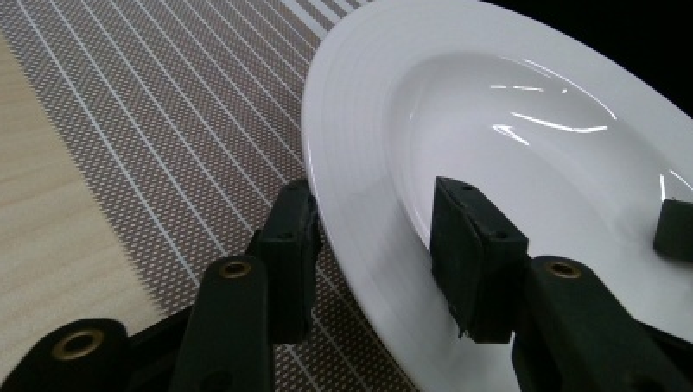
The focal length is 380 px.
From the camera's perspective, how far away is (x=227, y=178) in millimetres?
149

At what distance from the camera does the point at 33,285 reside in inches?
4.17

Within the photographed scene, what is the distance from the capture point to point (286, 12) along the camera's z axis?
9.56 inches

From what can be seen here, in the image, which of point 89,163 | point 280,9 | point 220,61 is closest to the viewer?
point 89,163

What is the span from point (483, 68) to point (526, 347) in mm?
147

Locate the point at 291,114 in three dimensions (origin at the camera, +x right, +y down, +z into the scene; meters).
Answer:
(-0.027, -0.040, 0.184)

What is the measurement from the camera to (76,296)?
10.8 centimetres

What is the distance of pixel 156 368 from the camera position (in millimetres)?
63

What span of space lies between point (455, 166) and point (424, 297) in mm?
92

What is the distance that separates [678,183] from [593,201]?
38 mm

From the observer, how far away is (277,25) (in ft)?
0.756

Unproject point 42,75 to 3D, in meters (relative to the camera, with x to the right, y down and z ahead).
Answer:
(-0.125, -0.050, 0.150)

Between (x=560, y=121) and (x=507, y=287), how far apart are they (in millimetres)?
155

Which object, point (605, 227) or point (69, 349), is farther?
point (605, 227)

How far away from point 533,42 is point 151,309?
211 mm

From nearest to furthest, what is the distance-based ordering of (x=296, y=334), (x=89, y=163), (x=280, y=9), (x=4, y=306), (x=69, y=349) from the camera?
(x=69, y=349)
(x=296, y=334)
(x=4, y=306)
(x=89, y=163)
(x=280, y=9)

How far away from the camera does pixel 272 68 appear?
202 millimetres

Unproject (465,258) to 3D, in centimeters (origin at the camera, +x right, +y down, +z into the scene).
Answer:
(2.5, 1.3, 7.9)

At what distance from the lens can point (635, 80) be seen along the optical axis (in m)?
0.199

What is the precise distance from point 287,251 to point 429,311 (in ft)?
0.121

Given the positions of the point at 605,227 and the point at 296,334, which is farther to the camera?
the point at 605,227

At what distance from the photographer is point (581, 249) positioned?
0.167 metres

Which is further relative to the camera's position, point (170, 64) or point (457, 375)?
point (170, 64)
